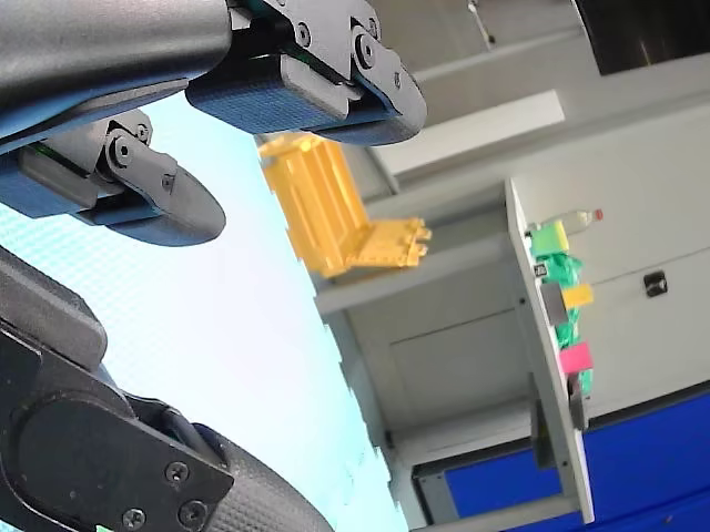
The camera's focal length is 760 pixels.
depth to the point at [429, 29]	2.306 m
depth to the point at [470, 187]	2.283 m
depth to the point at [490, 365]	2.432 m
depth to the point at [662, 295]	2.199 m
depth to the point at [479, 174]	2.256 m
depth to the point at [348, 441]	0.545 m
